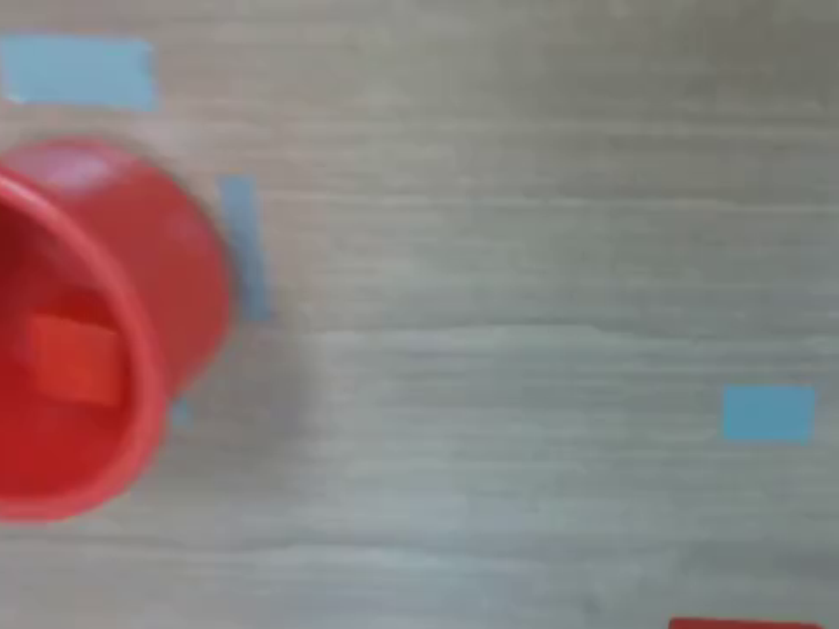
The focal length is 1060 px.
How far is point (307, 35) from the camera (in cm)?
29.1
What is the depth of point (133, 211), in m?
0.273
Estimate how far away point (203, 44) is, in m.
0.294
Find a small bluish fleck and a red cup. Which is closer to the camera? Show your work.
Small bluish fleck: at (761, 413), depth ≈ 33.2 cm
Red cup: at (109, 265), depth ≈ 24.6 cm
Compare the depths: 24.6 < 33.2
Closer: red cup
